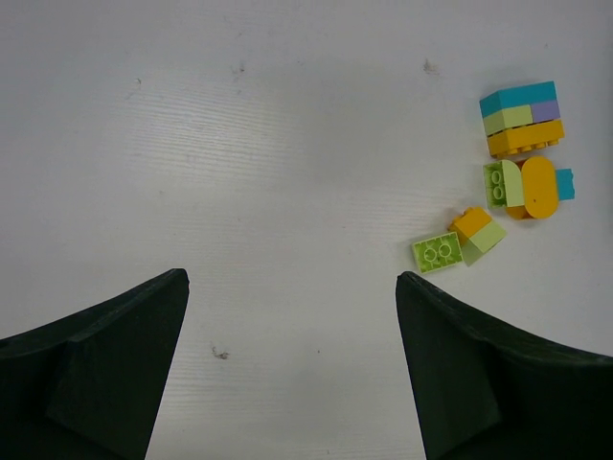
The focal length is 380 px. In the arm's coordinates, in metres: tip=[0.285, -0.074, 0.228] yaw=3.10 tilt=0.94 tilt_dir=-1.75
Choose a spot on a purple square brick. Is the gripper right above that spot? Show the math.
Purple square brick: pixel (543, 110)
Going straight down, the gripper lands at: (259, 263)
Error right in the picture ≈ 0.278 m
Error up in the picture ≈ 0.152 m
Picture right, in the arm's axes = (cos(yaw), sin(yaw)) = (cos(3.10), sin(3.10)) = (-0.999, 0.042)
Picture up, in the arm's axes = (-sin(yaw), cos(yaw)) = (-0.042, -0.999)
Move = error right · picture right + error up · picture up = 0.278 · (-0.999, 0.042) + 0.152 · (-0.042, -0.999) = (-0.284, -0.140) m
New position = tip + move = (0.285, -0.074) + (-0.284, -0.140) = (0.001, -0.214) m
Length of the move = √((-0.284)² + (-0.140)²) = 0.317 m
Lined up (within 0.02 m)? 0.317 ≥ 0.02, so no
